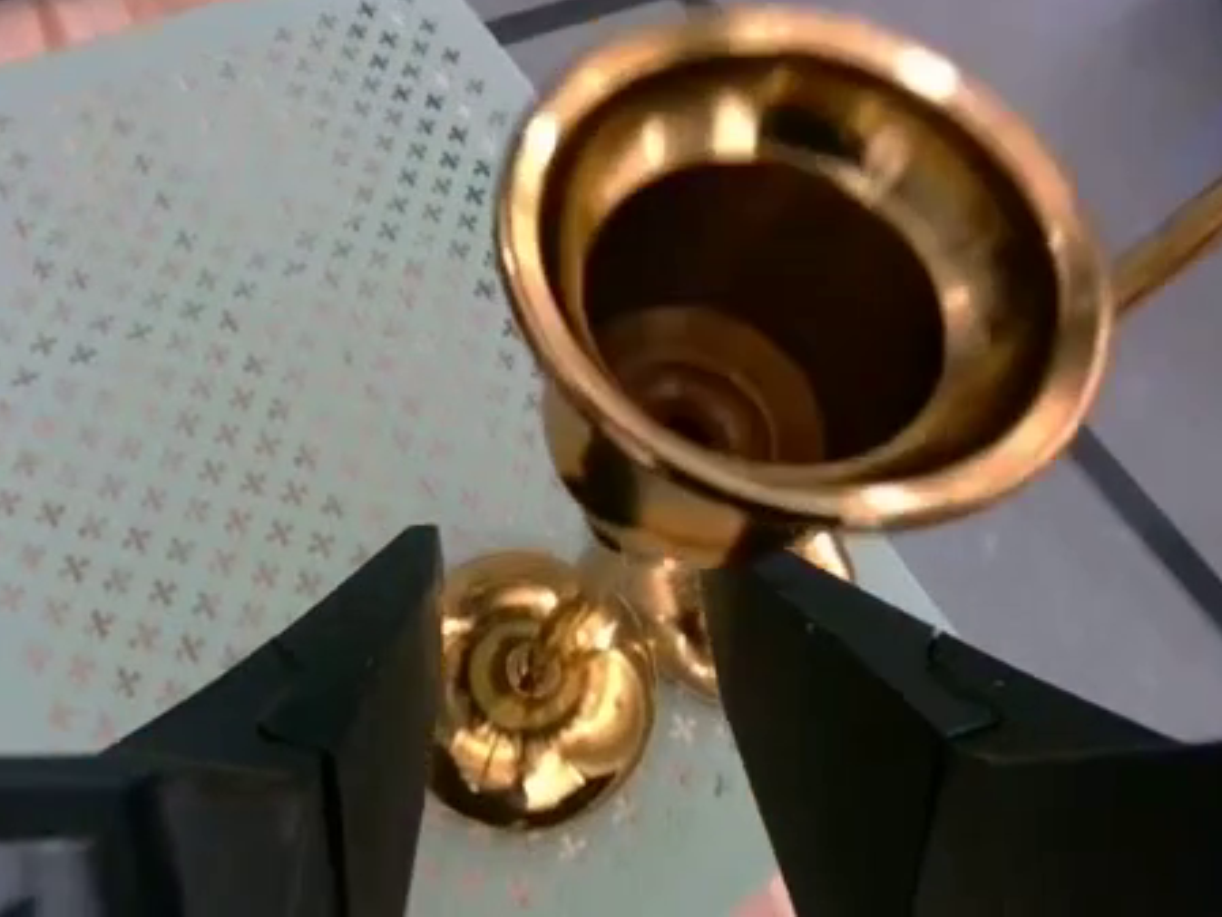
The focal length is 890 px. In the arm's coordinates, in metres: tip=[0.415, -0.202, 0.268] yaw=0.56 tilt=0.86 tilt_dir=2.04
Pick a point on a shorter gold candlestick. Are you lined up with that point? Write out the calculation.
Shorter gold candlestick: pixel (534, 711)
Going straight down, the gripper lands at: (595, 579)
Error right in the image ≈ 0.006 m (measured parallel to the ground, though from here the point appears left of the landing spot)
Error up in the image ≈ 0.006 m (measured parallel to the ground, though from here the point appears below the landing spot)
Image right, in the arm's axes = (cos(yaw), sin(yaw)) = (cos(0.56), sin(0.56)) = (0.847, 0.531)
Image up, in the arm's axes = (-sin(yaw), cos(yaw)) = (-0.531, 0.847)
Move = error right × image right + error up × image up = 0.006 × (0.847, 0.531) + 0.006 × (-0.531, 0.847) = (0.002, 0.008) m
Goal = tip + move = (0.415, -0.202) + (0.002, 0.008) = (0.417, -0.194) m
Length of the move = √(0.002² + 0.008²) = 0.008 m
Lined up (within 0.02 m)? 0.008 < 0.02, so yes
